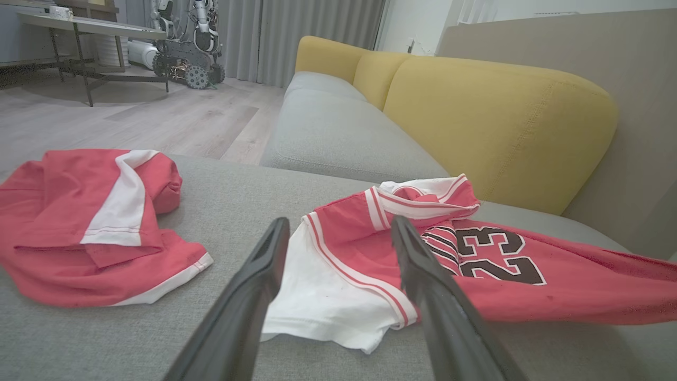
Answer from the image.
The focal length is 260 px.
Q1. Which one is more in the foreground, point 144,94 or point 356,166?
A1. point 356,166

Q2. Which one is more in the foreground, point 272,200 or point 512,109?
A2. point 272,200

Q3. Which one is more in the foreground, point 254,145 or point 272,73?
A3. point 254,145

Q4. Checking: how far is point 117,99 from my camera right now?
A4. 1.71 m

